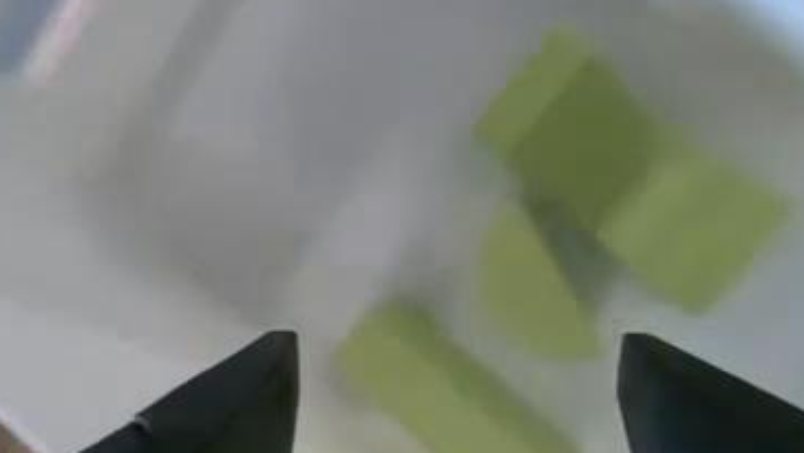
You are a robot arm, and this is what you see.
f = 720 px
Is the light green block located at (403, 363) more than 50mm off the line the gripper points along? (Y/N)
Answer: N
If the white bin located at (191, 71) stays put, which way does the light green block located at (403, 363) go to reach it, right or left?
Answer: Left
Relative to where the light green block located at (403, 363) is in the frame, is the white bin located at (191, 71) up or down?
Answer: Up
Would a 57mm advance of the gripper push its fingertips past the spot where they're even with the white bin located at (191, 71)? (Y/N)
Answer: N
